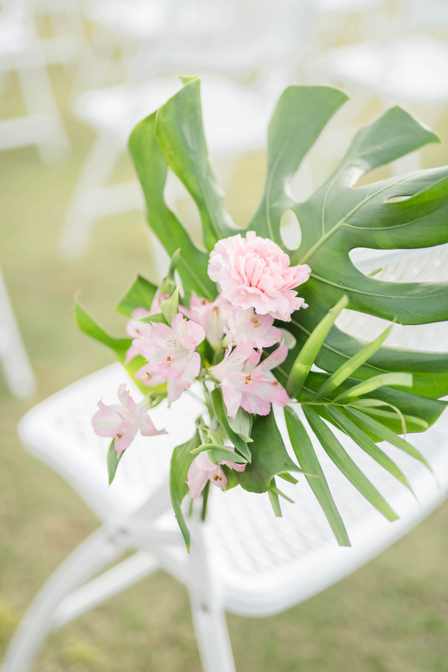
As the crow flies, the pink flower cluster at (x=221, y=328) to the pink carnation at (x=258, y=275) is fifty-seven millimetres.
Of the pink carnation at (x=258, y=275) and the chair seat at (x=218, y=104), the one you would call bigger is the chair seat.
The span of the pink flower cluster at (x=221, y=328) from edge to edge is one hundred twenty millimetres.
